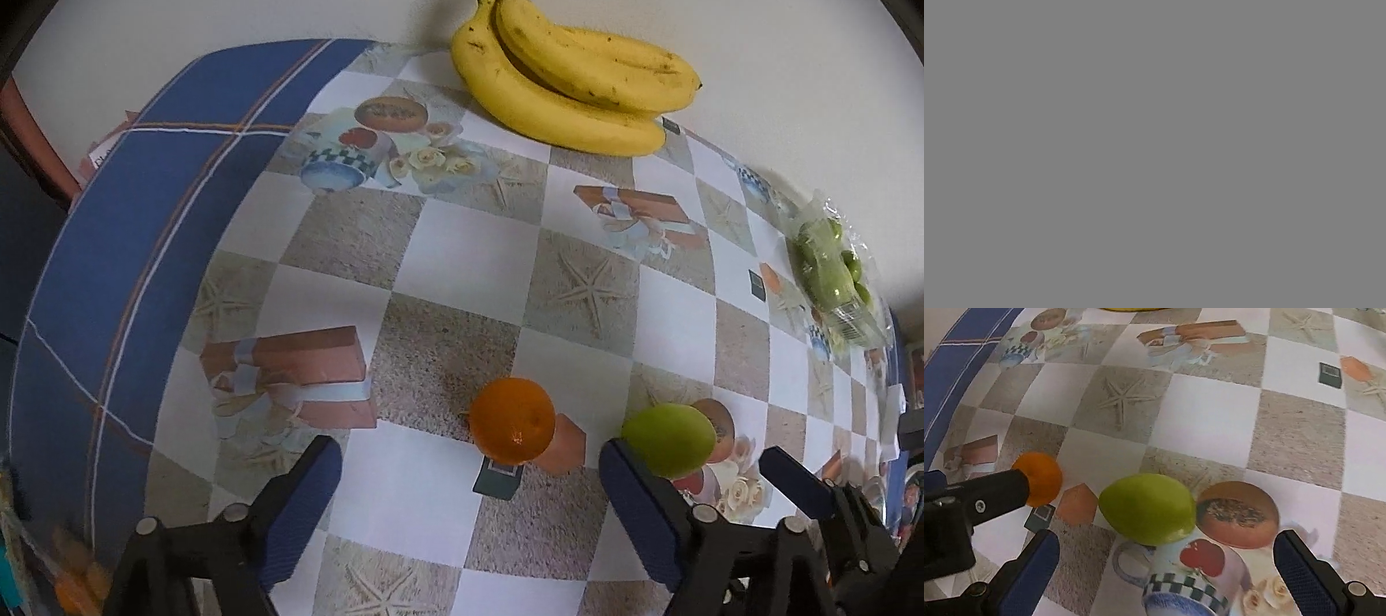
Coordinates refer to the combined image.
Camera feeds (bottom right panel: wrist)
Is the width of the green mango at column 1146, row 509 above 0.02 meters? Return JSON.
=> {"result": true}
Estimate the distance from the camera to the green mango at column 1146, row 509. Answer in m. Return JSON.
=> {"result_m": 0.134}
